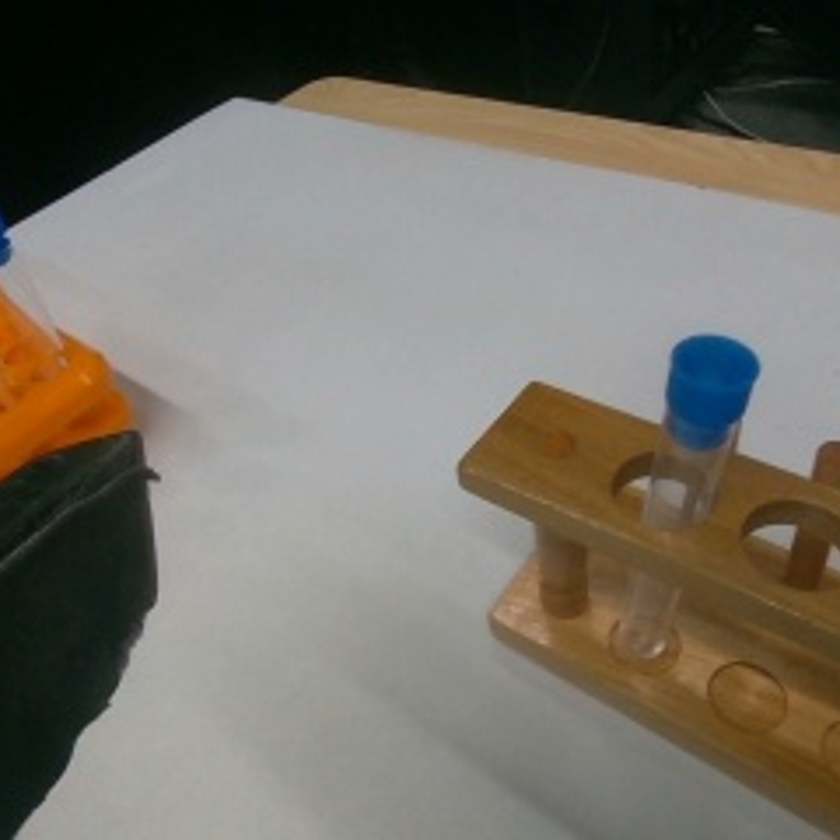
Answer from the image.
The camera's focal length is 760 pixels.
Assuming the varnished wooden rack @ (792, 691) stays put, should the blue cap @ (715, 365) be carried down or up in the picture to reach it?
down
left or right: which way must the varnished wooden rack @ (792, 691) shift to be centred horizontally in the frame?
left
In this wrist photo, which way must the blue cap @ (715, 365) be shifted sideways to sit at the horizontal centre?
left
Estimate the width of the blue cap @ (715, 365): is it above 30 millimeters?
no
